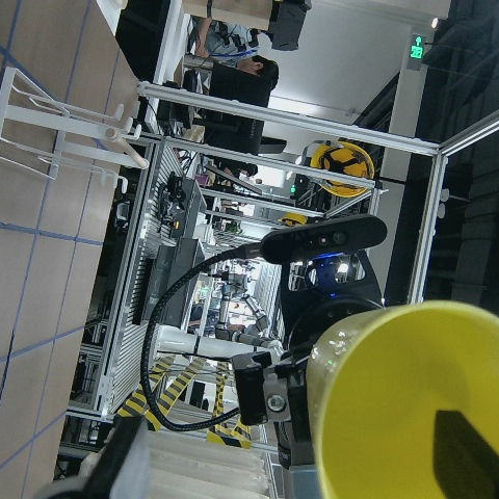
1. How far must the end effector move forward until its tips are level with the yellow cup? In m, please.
About 0.048 m
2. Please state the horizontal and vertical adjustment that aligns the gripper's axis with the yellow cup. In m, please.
Right by 0.045 m / up by 0.002 m
